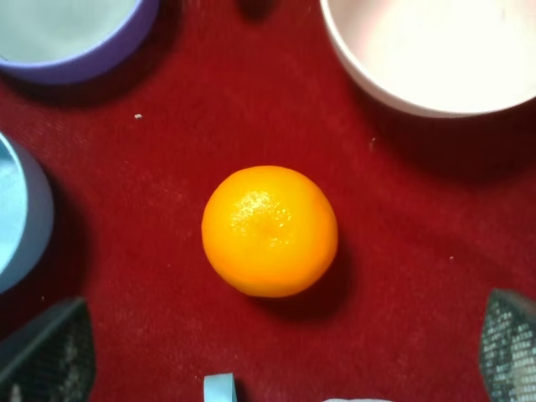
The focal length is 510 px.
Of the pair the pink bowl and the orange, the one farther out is the pink bowl.
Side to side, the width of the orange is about 7.4 cm.
